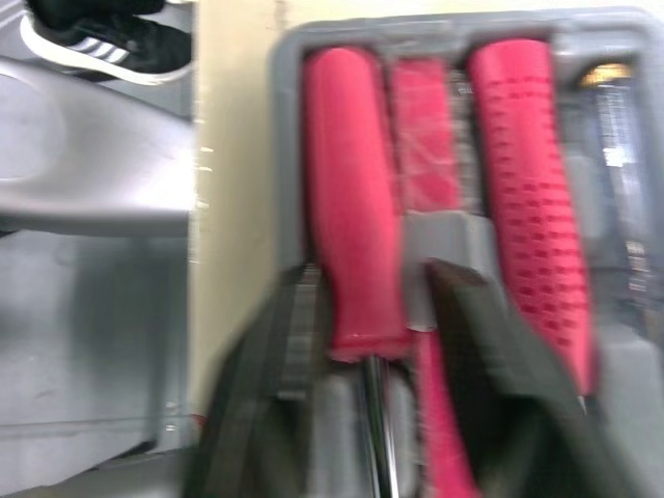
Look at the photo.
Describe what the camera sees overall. A grey moulded tray holding red-handled tools sits on a pale yellowish surface, with the blurry dark gripper fingers reaching in from the bottom. A clear item with a yellowish end lies at the tray's right side. On the left, past the edge of the surface, there are grey metallic parts and a black shoe with white stripes.
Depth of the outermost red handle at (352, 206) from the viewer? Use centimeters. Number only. 10.0
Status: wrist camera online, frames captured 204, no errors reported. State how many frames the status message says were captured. 204 frames
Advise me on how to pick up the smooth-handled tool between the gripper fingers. Close the fingers gently around its thick handle, then lift it straight up so it clears the tray's recess.
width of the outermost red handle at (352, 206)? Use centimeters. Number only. 2.4
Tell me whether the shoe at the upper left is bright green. No, the shoe is black with white stripes.
